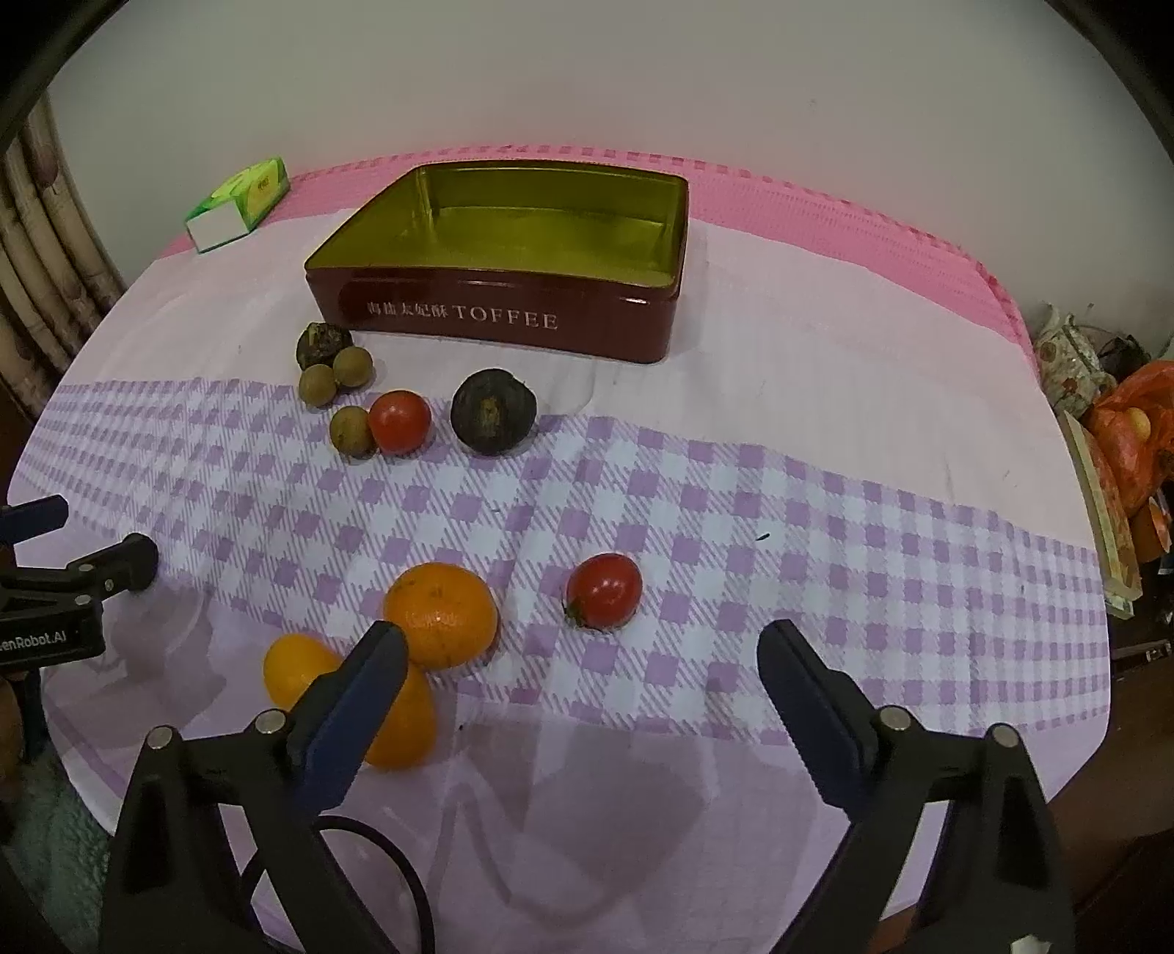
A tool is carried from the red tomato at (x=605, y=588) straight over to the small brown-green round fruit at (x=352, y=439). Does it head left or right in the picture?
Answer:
Left.
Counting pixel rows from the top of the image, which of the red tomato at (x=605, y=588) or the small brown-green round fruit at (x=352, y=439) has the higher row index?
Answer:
The red tomato.
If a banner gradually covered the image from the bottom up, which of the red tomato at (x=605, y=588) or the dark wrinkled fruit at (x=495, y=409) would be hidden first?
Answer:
The red tomato.
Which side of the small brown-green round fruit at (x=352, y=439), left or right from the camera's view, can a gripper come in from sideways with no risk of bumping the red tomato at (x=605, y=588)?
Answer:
Left.
